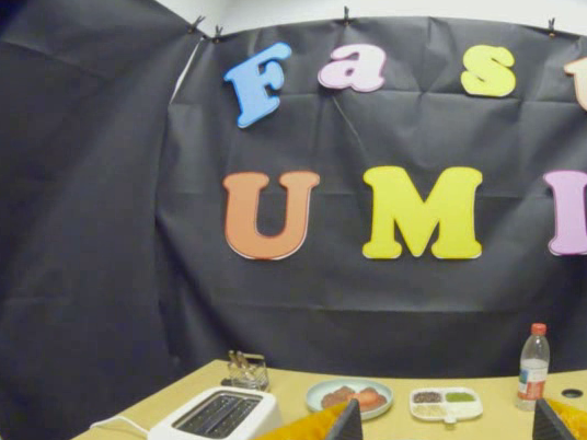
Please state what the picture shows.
The picture shows a light-coloured table holding several kitchen items in front of a black backdrop decorated with colourful letters.

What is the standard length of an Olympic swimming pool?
50 metres

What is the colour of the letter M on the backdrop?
The letter M is yellow.

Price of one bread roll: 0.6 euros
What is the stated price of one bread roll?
The stated price is 0.6 euros.

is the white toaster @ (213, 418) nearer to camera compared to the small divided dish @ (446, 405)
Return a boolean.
true

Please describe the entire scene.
A light-coloured table stands before a black sheet held up by clips and decorated with large, colourful letters. On the table are a white appliance with a dark top, a wire holder, a round dish of food, a divided dish and a plastic bottle. Parts of a gripper are visible along the lower edge of the view.

